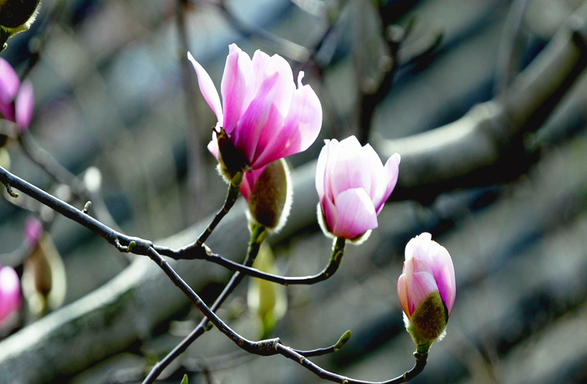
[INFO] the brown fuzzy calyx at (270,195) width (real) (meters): 0.02
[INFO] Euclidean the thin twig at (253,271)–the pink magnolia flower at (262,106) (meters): 0.09
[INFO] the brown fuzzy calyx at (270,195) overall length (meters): 0.04
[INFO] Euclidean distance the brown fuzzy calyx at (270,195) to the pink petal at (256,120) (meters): 0.07
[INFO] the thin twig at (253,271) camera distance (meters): 0.50
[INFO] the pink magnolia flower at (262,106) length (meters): 0.08
